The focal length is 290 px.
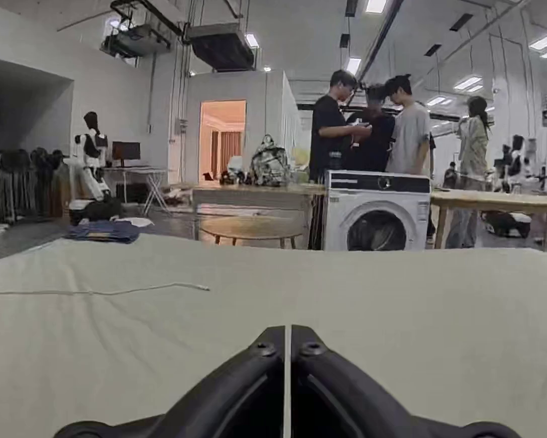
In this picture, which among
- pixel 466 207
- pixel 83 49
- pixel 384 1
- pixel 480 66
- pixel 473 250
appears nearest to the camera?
pixel 473 250

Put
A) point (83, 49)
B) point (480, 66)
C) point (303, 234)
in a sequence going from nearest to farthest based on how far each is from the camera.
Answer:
point (303, 234), point (83, 49), point (480, 66)

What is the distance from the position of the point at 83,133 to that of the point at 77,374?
379.5 centimetres

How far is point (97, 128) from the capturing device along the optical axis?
128.40 inches

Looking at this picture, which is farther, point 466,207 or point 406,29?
point 406,29

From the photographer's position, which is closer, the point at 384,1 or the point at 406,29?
the point at 384,1

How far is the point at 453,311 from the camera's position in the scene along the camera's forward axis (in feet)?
1.77

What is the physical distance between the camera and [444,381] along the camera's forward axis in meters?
0.34

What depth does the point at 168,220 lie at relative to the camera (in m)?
4.38

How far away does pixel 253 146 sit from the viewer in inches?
252.42

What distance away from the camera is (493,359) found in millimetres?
361

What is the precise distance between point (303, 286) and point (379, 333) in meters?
0.26

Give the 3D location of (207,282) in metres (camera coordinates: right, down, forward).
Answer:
(-0.164, 0.160, 0.695)

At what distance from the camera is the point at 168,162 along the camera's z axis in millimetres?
5913

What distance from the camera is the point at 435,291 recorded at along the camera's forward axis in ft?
2.12

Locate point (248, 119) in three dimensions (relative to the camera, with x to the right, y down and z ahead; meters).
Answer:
(-0.577, -2.287, 6.312)

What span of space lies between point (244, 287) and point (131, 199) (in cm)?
521.6

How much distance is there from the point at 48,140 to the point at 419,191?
5659mm

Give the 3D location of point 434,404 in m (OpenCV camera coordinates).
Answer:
(0.217, 0.259, 0.301)

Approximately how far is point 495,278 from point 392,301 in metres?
0.40

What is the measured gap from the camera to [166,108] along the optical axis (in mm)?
5711

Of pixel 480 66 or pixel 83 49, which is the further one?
pixel 480 66

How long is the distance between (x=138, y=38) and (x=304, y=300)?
6.00m
